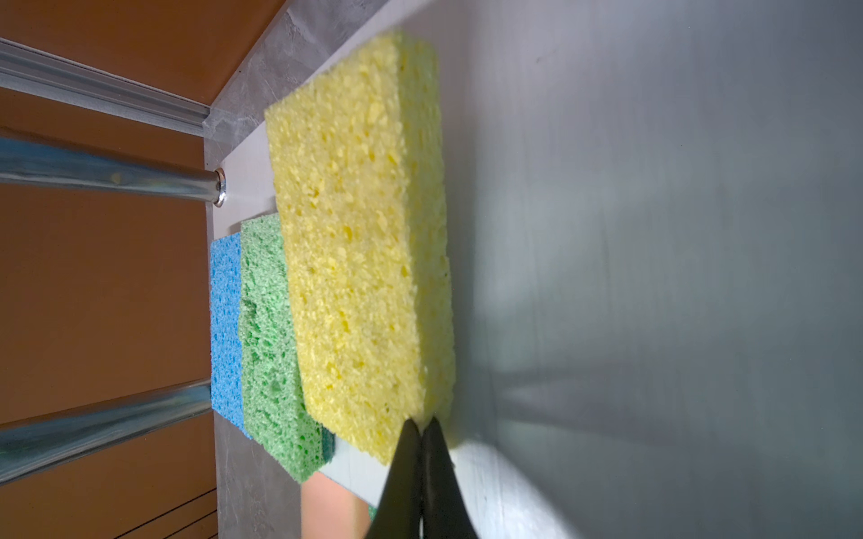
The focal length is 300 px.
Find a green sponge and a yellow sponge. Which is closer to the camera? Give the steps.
Green sponge: pixel (283, 427), depth ≈ 14.5 cm
Yellow sponge: pixel (355, 130), depth ≈ 8.5 cm
Compare the depths: 8.5 < 14.5
Closer: yellow sponge
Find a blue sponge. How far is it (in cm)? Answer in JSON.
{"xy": [226, 349], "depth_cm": 21.3}
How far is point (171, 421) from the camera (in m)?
0.221
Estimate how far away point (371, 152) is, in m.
0.082
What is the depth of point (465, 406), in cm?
10.2
